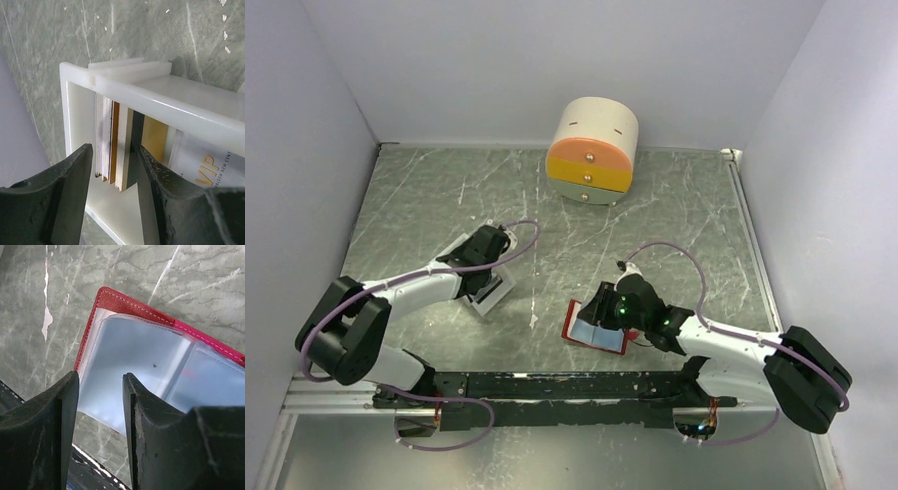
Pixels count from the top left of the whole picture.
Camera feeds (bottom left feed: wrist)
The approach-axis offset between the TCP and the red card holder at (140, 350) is 1.5 cm.
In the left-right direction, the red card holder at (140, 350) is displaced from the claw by 2.4 cm to the right.
